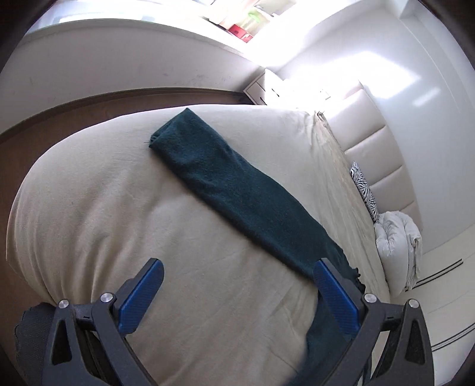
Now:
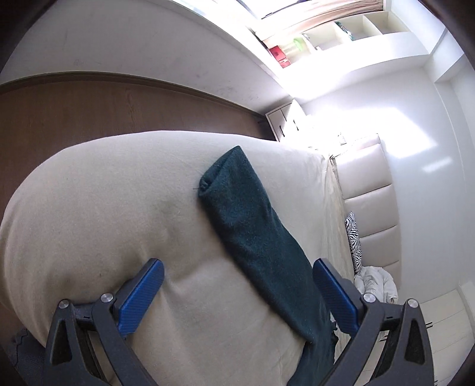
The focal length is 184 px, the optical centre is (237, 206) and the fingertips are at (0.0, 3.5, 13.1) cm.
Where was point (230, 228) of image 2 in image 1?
[182, 166]
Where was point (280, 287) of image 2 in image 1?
[258, 220]
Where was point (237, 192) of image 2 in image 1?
[189, 140]
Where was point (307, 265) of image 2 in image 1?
[295, 202]
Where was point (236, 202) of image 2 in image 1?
[188, 147]
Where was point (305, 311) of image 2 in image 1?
[301, 246]
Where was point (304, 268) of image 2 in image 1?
[290, 205]
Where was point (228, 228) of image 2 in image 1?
[180, 166]
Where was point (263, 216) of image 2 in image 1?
[222, 157]
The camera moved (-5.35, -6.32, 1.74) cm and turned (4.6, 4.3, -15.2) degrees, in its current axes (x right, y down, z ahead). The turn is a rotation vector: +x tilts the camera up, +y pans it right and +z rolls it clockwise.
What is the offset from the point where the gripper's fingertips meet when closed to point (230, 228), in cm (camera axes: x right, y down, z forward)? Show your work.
Same point in image 1: (182, 166)
Lens distortion: small
With the camera's turn undone = (182, 166) rotated by (-4.6, -4.3, 15.2) degrees = (179, 165)
Parallax in y = 165 - 228 = -63 px
Pixels from centre = 165 - 206 = -41 px
Depth = (focal length · move down - pixels from centre · move ahead) / parallax = (184 · (-6.32) - (-41) · 1.74) / (-63) = (-1162.88 - (-71.34)) / (-63) = -1091.54 / (-63) = 17.3 cm
Right of the camera = (x - centre x) · depth / focal length = (230 - 237) · 17.3 / 184 = -0.7 cm
Down from the camera = (y - centre y) · depth / focal length = (228 - 206) · 17.3 / 184 = 2.1 cm
Offset = (right, down, depth) - fingertips = (-0.7, 2.1, 17.3) - (0.0, 3.5, 13.1) = (-0.7, -1.4, 4.2) cm
Between the fingers? no
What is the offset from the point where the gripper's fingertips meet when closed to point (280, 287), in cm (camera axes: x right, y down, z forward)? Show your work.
Same point in image 1: (258, 220)
Lens distortion: too large to triangulate
Estimated depth ≈ 21.3 cm
Right of the camera ≈ 5.5 cm
Down from the camera ≈ 10.3 cm
Offset = (right, down, depth) - fingertips = (5.5, 10.3, 21.3) - (0.0, 3.5, 13.1) = (5.5, 6.8, 8.2) cm
Between the fingers? no
